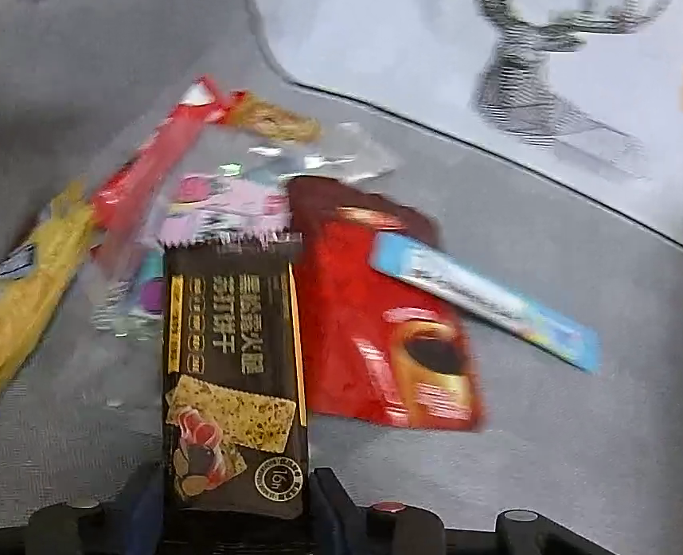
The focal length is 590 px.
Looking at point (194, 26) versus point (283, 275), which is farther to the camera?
point (194, 26)

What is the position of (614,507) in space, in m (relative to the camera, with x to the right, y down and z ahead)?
(0.106, 0.081, 0.195)

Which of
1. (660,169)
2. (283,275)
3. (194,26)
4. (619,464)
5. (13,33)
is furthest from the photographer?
(660,169)

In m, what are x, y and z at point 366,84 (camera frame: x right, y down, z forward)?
(0.018, -0.118, 0.355)

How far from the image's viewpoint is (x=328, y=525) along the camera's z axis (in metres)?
0.10

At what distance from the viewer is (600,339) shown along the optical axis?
0.25m

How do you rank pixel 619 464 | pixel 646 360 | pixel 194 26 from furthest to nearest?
1. pixel 194 26
2. pixel 646 360
3. pixel 619 464

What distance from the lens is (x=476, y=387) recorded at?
0.22 meters

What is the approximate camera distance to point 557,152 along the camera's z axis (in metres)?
0.34

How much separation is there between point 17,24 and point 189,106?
120 millimetres

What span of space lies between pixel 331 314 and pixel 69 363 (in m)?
0.10

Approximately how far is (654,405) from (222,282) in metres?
0.19

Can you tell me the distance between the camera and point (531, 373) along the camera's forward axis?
0.23m

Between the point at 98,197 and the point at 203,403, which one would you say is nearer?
the point at 203,403

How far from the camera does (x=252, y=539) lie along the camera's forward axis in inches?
4.74

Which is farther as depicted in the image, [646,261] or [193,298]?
[646,261]

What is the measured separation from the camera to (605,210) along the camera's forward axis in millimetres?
317

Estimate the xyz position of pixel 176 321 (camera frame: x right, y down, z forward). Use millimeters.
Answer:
(-42, 11, 147)

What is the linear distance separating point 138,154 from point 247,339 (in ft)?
0.52

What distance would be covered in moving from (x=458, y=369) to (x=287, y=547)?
11.6 cm

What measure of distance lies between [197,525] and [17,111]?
0.542 feet

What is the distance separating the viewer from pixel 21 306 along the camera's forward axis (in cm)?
19.6

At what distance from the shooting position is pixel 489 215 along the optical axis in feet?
0.96
